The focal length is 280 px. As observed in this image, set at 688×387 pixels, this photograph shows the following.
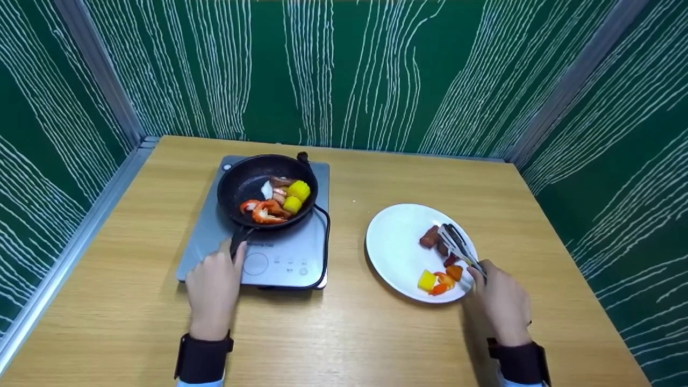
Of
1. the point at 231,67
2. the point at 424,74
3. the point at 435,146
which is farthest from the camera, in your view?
the point at 435,146

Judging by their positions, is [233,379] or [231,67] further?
[231,67]

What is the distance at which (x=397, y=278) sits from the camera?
0.588 meters

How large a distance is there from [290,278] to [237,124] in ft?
1.729

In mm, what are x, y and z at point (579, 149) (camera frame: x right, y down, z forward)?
(654, -122, 745)

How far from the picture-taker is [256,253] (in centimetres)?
56.6

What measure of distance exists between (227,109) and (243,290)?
0.514 metres

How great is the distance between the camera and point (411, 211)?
0.696 m

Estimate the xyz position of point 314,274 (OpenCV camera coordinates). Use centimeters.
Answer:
(-3.2, 15.0, 54.5)

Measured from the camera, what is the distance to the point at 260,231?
60.0 centimetres

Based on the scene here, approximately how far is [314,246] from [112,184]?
588 millimetres

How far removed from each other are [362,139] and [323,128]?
0.130 meters

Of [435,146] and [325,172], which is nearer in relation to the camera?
[325,172]

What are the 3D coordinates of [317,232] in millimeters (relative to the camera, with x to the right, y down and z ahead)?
(-29, 79, 613)

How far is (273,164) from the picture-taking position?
2.233ft

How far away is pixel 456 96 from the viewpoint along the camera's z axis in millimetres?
787

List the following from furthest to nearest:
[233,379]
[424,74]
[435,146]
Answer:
1. [435,146]
2. [424,74]
3. [233,379]

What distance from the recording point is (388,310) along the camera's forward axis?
563mm

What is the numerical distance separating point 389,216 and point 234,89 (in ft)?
1.729

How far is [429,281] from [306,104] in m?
0.553

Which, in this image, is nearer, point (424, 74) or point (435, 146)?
point (424, 74)

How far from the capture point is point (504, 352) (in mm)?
437

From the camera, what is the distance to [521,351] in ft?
1.413
